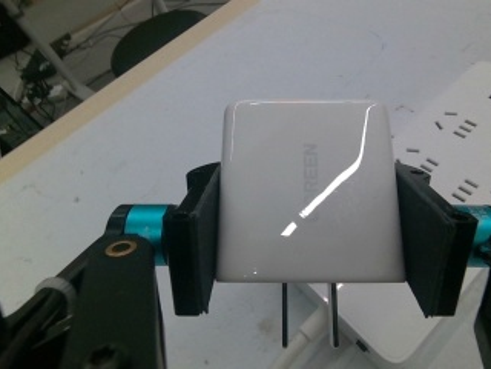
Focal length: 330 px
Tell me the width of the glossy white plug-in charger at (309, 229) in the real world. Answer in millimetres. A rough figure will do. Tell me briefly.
Something like 40mm.
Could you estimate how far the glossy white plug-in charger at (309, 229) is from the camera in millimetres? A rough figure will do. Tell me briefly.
Roughly 73mm.
